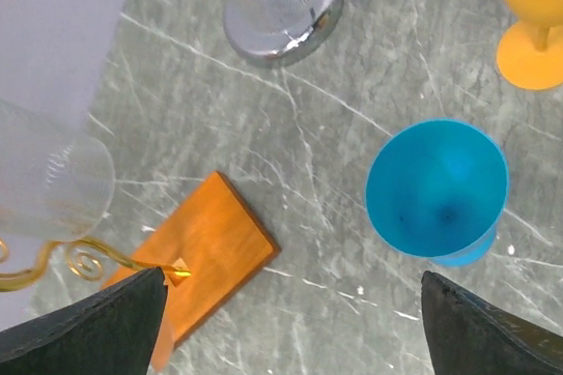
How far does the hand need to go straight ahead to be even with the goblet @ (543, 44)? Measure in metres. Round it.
Around 0.30 m
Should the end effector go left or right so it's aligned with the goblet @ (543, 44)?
Right
